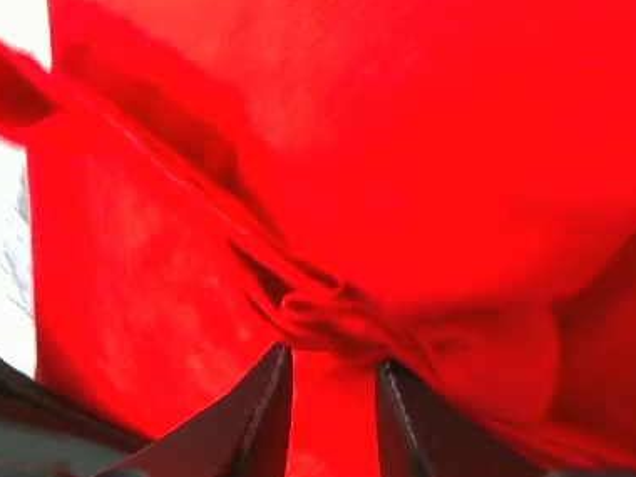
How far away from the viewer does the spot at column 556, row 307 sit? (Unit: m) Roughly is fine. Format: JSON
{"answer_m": 0.13}
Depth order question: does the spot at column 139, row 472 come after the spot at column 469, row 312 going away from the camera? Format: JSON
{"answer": false}
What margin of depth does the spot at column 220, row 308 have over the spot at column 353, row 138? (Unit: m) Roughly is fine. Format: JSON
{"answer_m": 0.05}
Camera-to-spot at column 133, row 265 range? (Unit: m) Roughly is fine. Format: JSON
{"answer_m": 0.21}
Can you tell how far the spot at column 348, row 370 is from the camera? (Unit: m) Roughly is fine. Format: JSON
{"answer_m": 0.17}
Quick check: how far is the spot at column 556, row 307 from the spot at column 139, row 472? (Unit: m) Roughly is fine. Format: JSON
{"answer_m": 0.09}
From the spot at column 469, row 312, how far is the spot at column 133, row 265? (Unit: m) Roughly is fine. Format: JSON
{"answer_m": 0.12}
